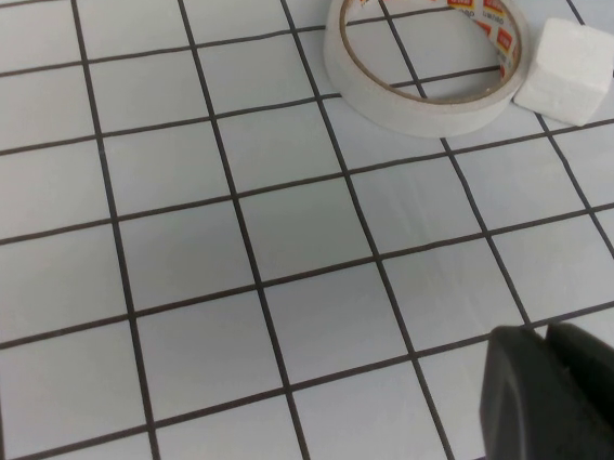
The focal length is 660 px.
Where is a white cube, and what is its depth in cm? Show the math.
Location: (565, 86)
Endpoints: (551, 117), (589, 27)
Size in pixels = √((589 - 551)² + (117 - 27)²) = 98 px
True size ≈ 5.0 cm
Depth = focal length × true size / size in pixels = 660 × 5.0 / 98 = 33.7 cm
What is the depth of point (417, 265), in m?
0.29
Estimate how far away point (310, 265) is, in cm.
28.3
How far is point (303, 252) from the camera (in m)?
0.29
